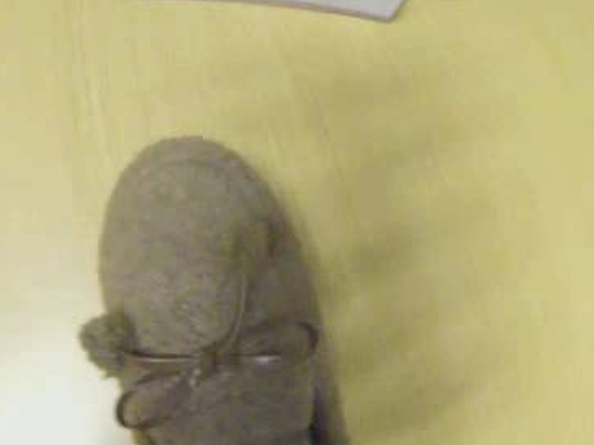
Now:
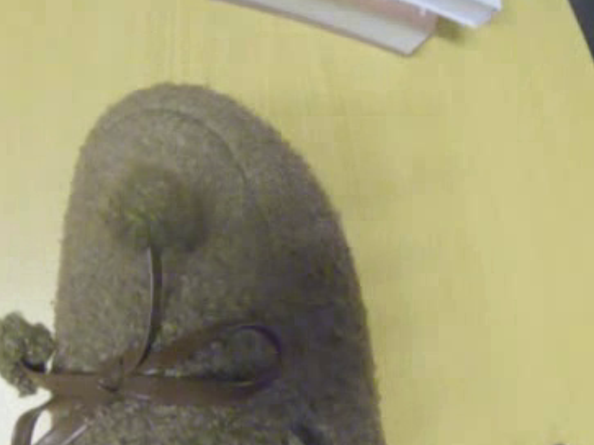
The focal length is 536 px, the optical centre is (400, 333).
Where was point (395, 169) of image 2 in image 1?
[394, 161]
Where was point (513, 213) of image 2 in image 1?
[548, 193]
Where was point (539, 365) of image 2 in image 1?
out of view
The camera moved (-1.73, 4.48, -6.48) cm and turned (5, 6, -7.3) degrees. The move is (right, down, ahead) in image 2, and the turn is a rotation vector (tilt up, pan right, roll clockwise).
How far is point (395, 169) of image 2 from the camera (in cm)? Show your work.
Match in image 1: (394, 161)
Lens distortion: too large to triangulate
Depth by eye ~ 35.4 cm
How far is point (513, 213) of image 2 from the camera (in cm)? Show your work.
Match in image 1: (548, 193)
Lens distortion: too large to triangulate
Depth by eye ~ 40.2 cm
